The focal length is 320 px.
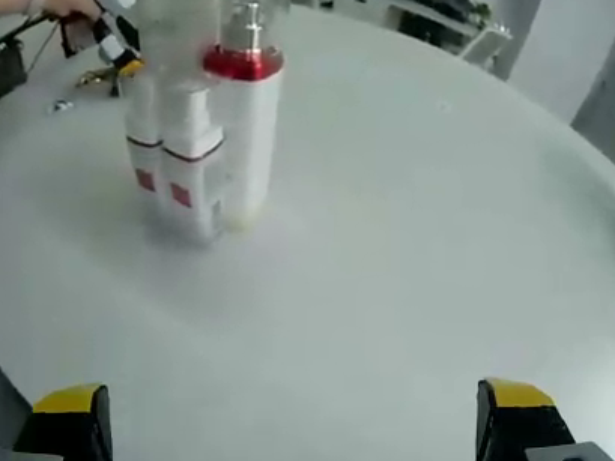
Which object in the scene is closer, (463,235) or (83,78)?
(463,235)

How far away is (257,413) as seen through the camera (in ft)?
0.506

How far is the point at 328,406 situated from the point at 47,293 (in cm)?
20.6

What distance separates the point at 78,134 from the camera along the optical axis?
287mm

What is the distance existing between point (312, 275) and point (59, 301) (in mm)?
183

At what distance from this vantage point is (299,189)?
27.7 centimetres

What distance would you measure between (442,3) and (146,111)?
323.7cm

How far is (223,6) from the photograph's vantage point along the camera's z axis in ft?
0.439

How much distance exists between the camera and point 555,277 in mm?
273

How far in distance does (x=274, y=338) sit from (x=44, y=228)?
21.2 centimetres

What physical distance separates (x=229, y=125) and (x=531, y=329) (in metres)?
0.287

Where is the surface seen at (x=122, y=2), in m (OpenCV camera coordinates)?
(-0.228, -0.298, 0.277)

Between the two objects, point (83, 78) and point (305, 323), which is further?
point (83, 78)

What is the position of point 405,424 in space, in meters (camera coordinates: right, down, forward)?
(0.061, 0.116, 0.162)

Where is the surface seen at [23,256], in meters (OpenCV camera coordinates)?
(-0.227, 0.016, 0.181)

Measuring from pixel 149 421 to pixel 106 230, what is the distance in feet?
0.487

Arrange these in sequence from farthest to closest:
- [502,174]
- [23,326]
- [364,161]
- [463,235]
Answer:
[502,174] → [364,161] → [463,235] → [23,326]

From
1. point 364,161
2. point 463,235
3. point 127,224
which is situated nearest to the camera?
point 127,224

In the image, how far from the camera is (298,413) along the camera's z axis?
15.8 centimetres

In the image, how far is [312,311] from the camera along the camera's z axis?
204 mm

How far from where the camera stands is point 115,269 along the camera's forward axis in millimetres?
194

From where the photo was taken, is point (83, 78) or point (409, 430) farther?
point (83, 78)

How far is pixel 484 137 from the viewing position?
0.449 metres
